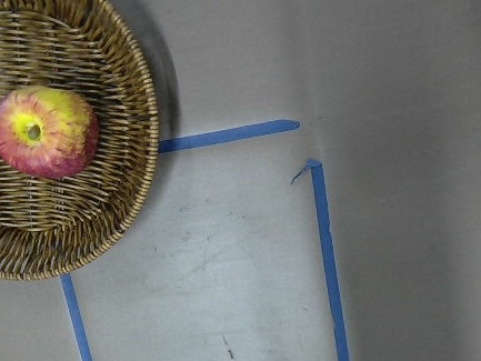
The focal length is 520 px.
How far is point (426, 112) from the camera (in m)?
0.41
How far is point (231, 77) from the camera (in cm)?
41.1
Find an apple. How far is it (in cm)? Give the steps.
Location: (46, 126)
Endpoints: (37, 176), (51, 88)
Size in pixels = sqrt((51 - 37)^2 + (176 - 88)^2) = 89 px
Real size: about 6.3 cm
Distance = focal length * real size / size in pixels = 520 * 6.3 / 89 = 36.8 cm
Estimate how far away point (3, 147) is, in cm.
37.0
